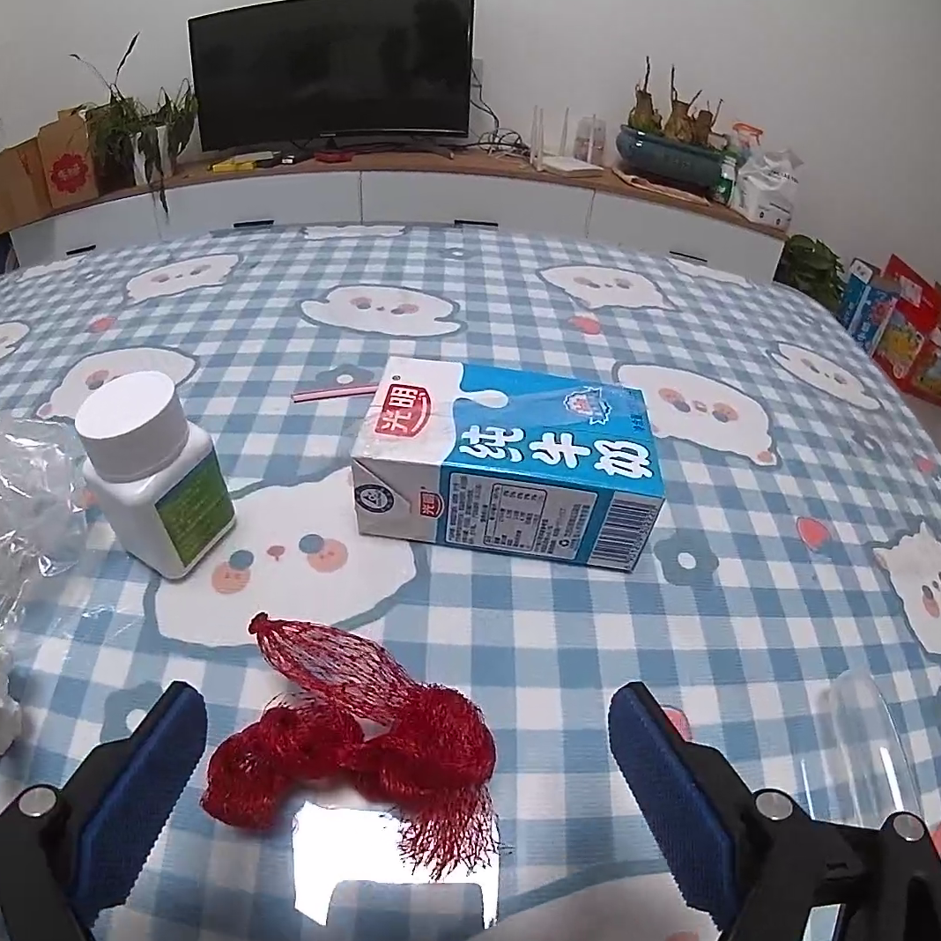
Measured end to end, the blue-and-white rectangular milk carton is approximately 10.7 cm.
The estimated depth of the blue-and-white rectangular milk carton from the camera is 17.4 cm.
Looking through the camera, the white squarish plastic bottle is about 16.1 cm away.
